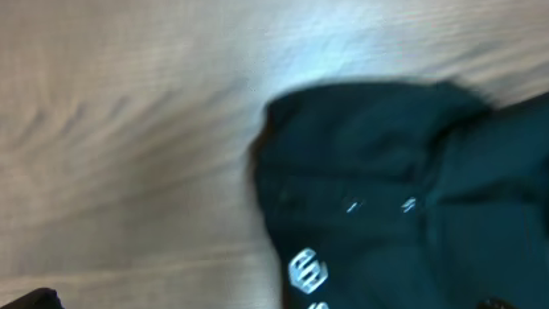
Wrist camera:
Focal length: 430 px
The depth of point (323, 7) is 31.3 centimetres.
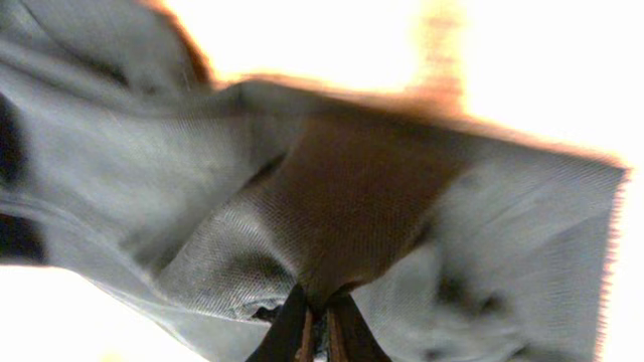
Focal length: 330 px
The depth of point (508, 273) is 12.8 centimetres.
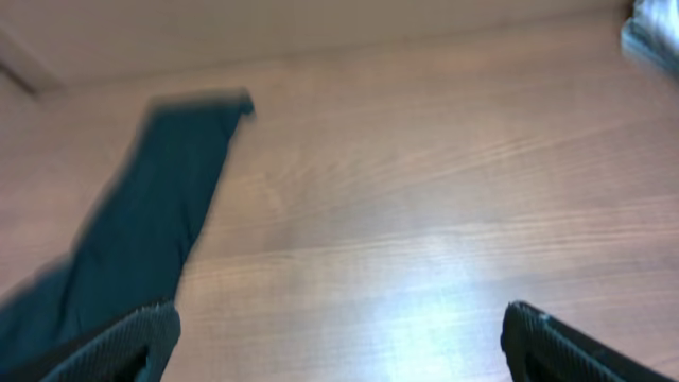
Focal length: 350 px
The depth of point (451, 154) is 48.9 centimetres.
